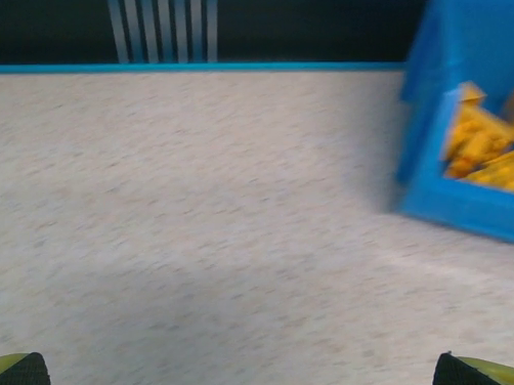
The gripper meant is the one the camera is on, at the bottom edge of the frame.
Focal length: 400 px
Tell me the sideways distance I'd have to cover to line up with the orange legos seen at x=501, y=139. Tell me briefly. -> Maybe 236 mm right.
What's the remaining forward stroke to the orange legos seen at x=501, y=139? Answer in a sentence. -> I'd say 295 mm.
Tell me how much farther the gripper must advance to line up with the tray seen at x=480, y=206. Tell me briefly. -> 201 mm forward.
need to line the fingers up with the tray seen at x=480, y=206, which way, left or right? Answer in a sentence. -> It's right for the tray seen at x=480, y=206.
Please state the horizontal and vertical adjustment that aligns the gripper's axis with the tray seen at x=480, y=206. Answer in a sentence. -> It's 175 mm right and 42 mm down.
